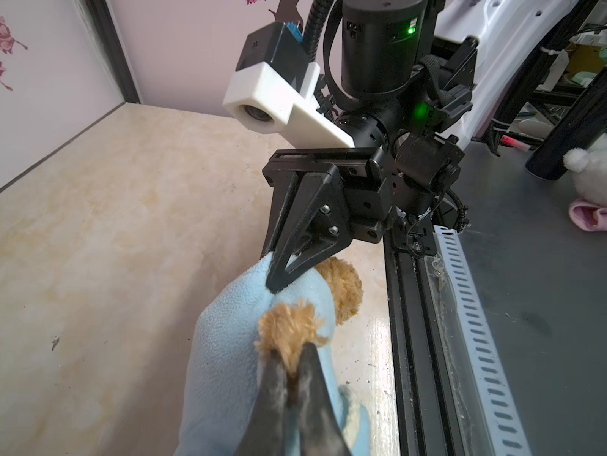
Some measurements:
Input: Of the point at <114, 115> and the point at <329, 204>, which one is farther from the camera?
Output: the point at <114, 115>
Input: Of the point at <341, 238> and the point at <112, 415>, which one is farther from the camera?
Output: the point at <112, 415>
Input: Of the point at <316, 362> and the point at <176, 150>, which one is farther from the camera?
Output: the point at <176, 150>
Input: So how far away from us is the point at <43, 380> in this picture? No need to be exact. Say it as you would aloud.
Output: twenty-seven centimetres
